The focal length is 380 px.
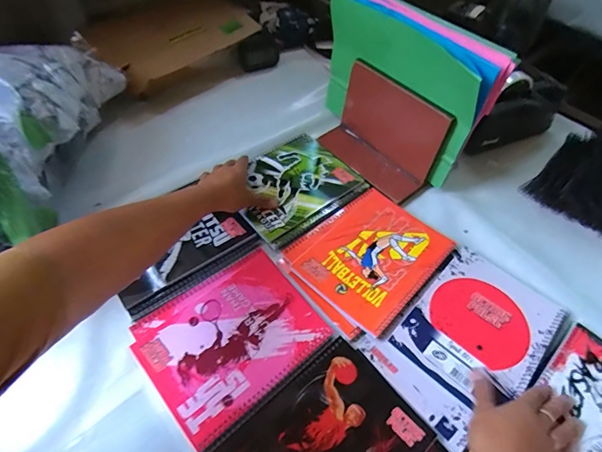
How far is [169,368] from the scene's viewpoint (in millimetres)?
432

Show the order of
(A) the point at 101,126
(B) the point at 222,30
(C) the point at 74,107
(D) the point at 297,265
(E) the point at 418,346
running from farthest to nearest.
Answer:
(B) the point at 222,30
(A) the point at 101,126
(C) the point at 74,107
(D) the point at 297,265
(E) the point at 418,346

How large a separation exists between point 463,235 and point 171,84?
587 millimetres

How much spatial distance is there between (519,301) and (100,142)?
0.70 metres

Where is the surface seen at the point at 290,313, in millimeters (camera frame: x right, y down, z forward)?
(-13, 111, 479)

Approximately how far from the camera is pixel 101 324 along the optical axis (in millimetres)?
460

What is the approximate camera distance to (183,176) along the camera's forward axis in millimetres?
642

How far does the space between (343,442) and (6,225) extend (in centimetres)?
43.0

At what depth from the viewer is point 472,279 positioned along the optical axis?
51.7cm

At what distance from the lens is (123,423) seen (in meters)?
0.40

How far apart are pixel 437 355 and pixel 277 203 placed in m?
0.30

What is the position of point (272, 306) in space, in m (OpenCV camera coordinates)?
(-0.036, 0.103, 0.482)

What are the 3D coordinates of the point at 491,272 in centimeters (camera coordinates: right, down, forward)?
(26.6, 6.5, 52.7)

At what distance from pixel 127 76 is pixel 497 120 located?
0.66 metres

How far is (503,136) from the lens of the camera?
69.0 cm

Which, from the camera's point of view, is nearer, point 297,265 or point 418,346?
point 418,346

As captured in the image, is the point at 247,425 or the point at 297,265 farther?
the point at 297,265

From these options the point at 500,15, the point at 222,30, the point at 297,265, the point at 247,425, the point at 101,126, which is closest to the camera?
the point at 247,425

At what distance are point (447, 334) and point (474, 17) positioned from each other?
1.13 metres

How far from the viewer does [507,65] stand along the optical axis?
1.506 ft

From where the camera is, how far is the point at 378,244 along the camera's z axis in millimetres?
544

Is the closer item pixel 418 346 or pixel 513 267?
pixel 418 346

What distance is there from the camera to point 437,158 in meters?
0.59
